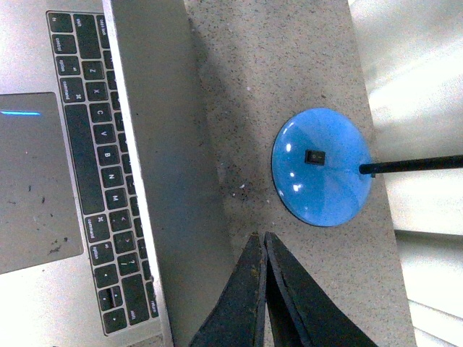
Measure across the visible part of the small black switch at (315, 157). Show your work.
Actual span ≈ 2.1 cm
Opposite edges: (305, 157), (325, 157)
Span in pixels = 325 − 305 = 20 px
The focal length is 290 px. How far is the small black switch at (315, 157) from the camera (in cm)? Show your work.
Depth = focal length × actual span / span in pixels = 290 × 2.1 / 20 = 30.4 cm
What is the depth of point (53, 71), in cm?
23.9
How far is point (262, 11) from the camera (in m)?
0.336
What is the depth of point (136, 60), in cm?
9.7
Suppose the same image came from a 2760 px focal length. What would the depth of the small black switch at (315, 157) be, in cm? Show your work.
Depth = focal length × actual span / span in pixels = 2760 × 2.1 / 20 = 289.8 cm
